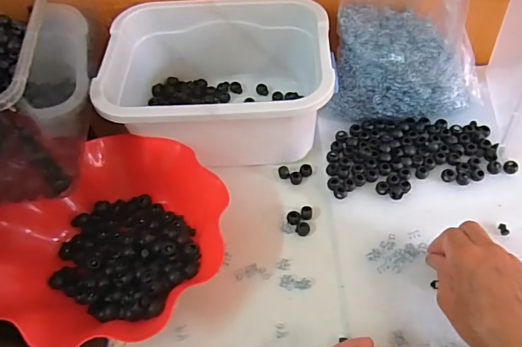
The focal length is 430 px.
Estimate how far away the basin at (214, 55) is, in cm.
51.4
